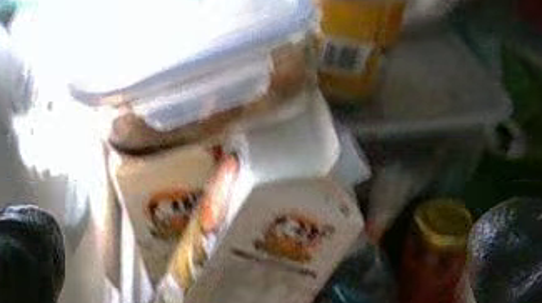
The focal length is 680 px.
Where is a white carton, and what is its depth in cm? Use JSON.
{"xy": [276, 223], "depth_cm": 35.4}
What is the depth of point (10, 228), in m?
0.09
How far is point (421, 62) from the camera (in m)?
0.44
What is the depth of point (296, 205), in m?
0.35
